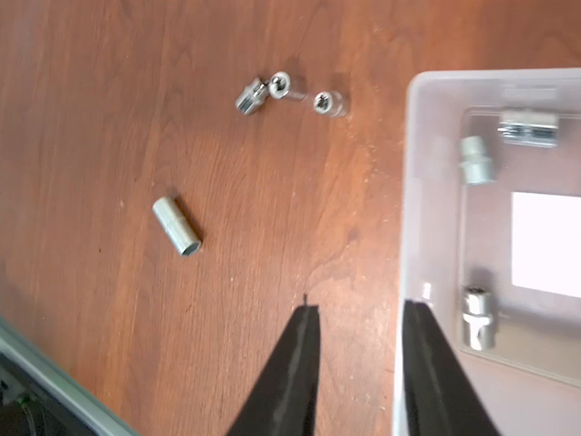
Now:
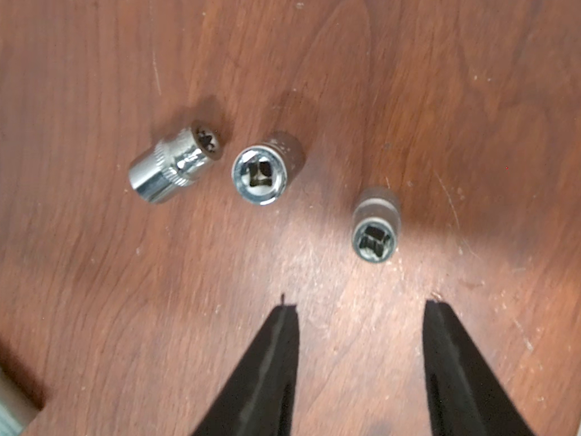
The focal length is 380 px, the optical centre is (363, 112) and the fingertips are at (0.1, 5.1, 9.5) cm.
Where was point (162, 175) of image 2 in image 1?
[247, 99]
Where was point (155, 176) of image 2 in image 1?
[244, 100]
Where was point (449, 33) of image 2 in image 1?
[363, 12]
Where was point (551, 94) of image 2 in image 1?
[410, 29]
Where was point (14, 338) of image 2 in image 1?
[192, 205]
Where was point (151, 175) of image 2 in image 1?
[242, 100]
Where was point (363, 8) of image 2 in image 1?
[326, 13]
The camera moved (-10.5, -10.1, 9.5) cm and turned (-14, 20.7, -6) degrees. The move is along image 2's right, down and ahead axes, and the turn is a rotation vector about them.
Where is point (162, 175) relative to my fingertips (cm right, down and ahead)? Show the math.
Match in image 1: (247, 99)
Lens distortion: small
Without the rotation = (247, 99) rotated by (14, -20.7, 6) degrees = (66, -35)
Shift in y = -35 - 175 = -210 px
Pixels from centre = -35 - 112 = -147 px
Depth = (focal length × move down - pixels from centre × move ahead) / shift = (380 × (-10.1) - (-147) × 9.5) / (-210) = (-3838 - (-1396.5)) / (-210) = -2441.5 / (-210) = 11.6 cm
Right of the camera = (x - centre x) × depth / focal length = (162 - 363) × 11.6 / 380 = -6.1 cm
Down from the camera = (y - centre y) × depth / focal length = (175 - 112) × 11.6 / 380 = 1.9 cm
Offset = (right, down, depth) - fingertips = (-6.1, 1.9, 11.6) - (0.1, 5.1, 9.5) = (-6.2, -3.2, 2.1) cm
Between the fingers? no
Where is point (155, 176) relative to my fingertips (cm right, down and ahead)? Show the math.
Match in image 1: (244, 100)
Lens distortion: small
Without the rotation = (244, 100) rotated by (14, -20.7, 6) degrees = (62, -35)
Shift in y = -35 - 176 = -211 px
Pixels from centre = -35 - 112 = -147 px
Depth = (focal length × move down - pixels from centre × move ahead) / shift = (380 × (-10.1) - (-147) × 9.5) / (-211) = (-3838 - (-1396.5)) / (-211) = -2441.5 / (-211) = 11.6 cm
Right of the camera ≈ -6.3 cm
Down from the camera ≈ 1.8 cm
Offset = (right, down, depth) - fingertips = (-6.3, 1.8, 11.6) - (0.1, 5.1, 9.5) = (-6.4, -3.3, 2.1) cm
Between the fingers? no
